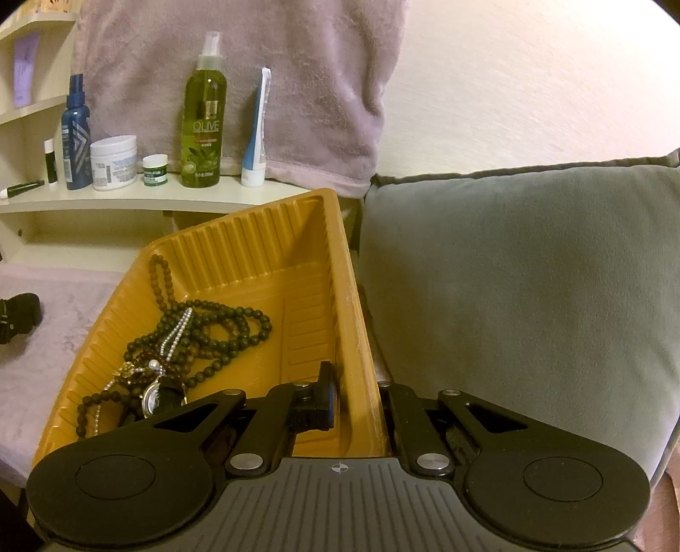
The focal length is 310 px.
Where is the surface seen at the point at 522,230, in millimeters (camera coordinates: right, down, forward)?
(123, -42, 185)

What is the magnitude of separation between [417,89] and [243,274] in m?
0.324

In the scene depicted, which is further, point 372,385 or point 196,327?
point 196,327

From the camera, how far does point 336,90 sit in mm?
302

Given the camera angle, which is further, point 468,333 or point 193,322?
point 193,322

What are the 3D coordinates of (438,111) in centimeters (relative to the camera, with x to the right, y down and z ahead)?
(13.6, -24.8, 36.9)

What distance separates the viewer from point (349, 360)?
4.07 inches

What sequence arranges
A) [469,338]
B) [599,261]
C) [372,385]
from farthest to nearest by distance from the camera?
[469,338]
[599,261]
[372,385]

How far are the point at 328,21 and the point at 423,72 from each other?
149mm

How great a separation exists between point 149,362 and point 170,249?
12.3 cm

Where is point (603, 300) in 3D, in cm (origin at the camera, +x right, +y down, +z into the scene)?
(15.3, 0.5, 13.6)

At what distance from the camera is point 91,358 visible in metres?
0.149

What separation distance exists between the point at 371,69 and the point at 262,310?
11.30 inches

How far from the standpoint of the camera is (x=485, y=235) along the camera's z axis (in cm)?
20.7

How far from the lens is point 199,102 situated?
0.864ft

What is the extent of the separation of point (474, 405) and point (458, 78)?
43.7 cm

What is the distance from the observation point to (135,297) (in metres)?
0.222

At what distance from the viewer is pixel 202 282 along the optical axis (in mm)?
281

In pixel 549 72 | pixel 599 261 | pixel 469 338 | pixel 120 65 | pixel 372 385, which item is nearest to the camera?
pixel 372 385

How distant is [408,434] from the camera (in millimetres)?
64

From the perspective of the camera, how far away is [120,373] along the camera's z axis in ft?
0.550

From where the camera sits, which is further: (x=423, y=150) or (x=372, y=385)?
(x=423, y=150)

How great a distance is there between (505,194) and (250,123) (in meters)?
0.280
